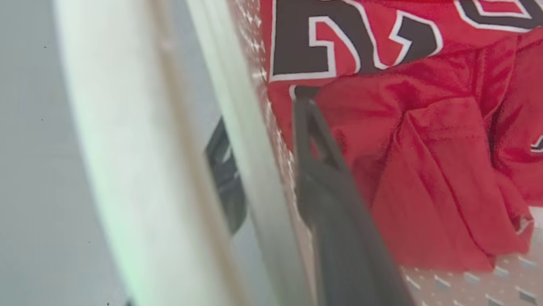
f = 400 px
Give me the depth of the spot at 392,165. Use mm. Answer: 187 millimetres
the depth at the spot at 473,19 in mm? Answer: 176 millimetres
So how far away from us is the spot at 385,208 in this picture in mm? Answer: 185 millimetres
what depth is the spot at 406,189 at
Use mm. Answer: 182 millimetres
